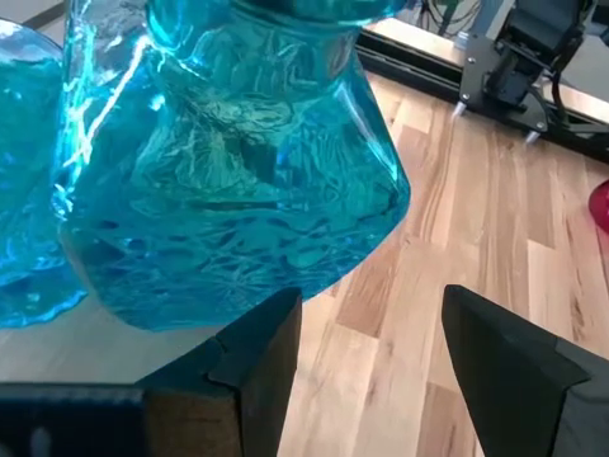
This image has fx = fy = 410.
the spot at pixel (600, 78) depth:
263.2 centimeters.
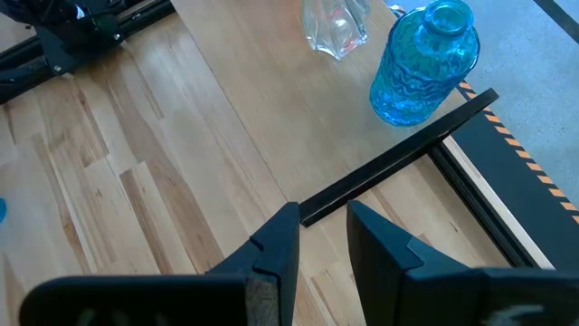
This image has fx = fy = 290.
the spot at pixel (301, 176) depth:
27.6 centimeters.
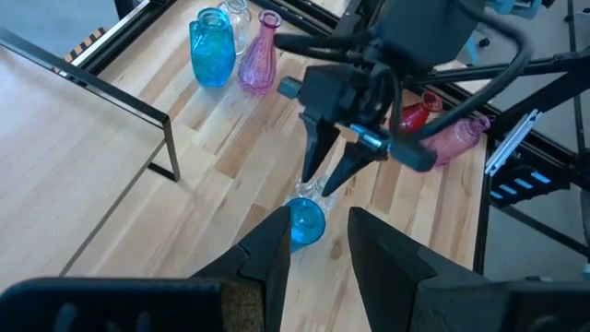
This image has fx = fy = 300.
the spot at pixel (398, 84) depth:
27.4 centimeters.
